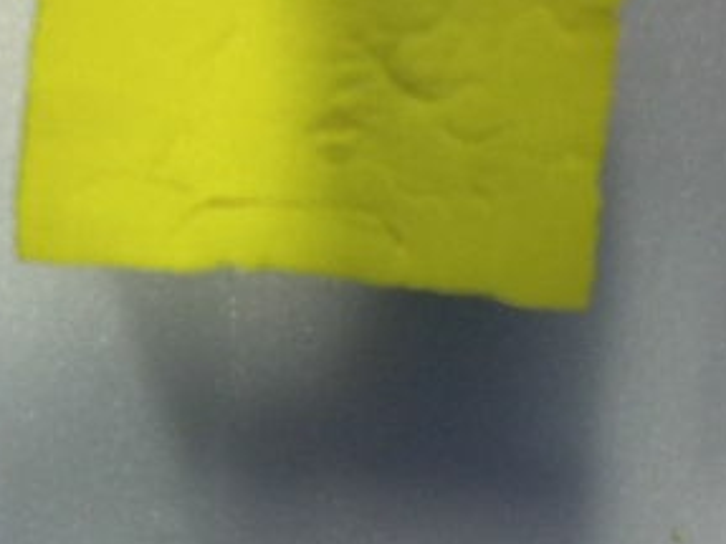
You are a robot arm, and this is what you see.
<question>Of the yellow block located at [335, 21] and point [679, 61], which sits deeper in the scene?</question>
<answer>Point [679, 61], by depth.</answer>
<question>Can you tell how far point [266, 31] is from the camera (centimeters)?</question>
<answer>About 11.8 centimeters from the camera.</answer>
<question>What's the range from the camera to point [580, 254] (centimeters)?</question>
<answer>12.3 centimeters from the camera.</answer>
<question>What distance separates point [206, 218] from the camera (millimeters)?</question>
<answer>Around 120 millimeters.</answer>
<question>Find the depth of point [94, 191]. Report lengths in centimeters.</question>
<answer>Its depth is about 11.8 centimeters.</answer>
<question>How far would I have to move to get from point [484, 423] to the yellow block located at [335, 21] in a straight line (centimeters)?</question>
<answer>Around 8.7 centimeters.</answer>
